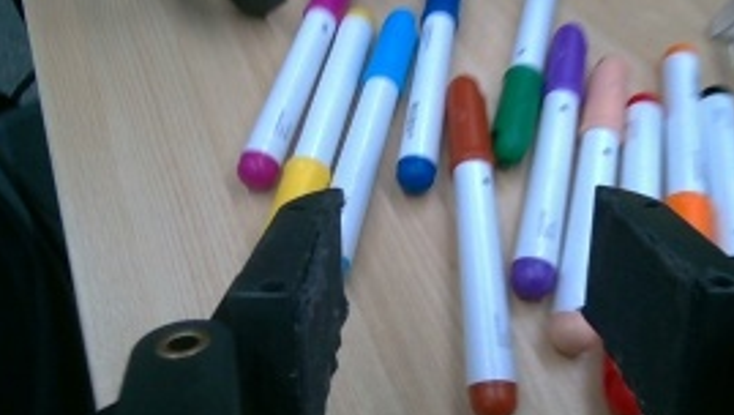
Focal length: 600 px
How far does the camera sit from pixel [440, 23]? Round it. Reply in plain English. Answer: About 26 cm.
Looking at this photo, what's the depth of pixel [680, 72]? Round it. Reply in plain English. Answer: 24 cm.
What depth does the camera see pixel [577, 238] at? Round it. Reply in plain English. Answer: It's roughly 20 cm from the lens.
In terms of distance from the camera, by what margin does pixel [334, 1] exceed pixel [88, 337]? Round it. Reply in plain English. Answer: Estimated 7 cm.
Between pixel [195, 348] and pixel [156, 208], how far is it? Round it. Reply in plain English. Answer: Around 16 cm.
